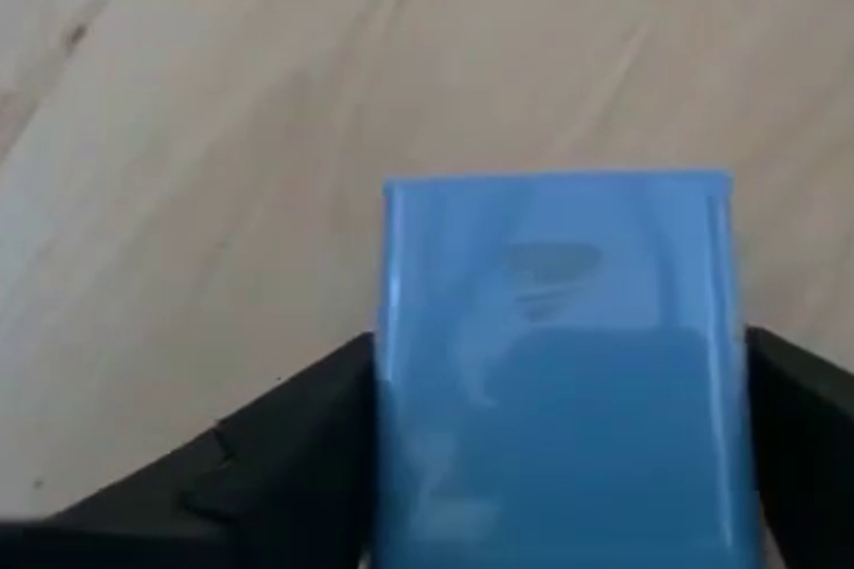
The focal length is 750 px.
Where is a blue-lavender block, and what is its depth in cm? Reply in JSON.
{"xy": [562, 392], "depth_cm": 8.4}
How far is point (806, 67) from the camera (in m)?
0.122
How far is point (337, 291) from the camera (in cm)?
12.1
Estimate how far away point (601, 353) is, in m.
0.085
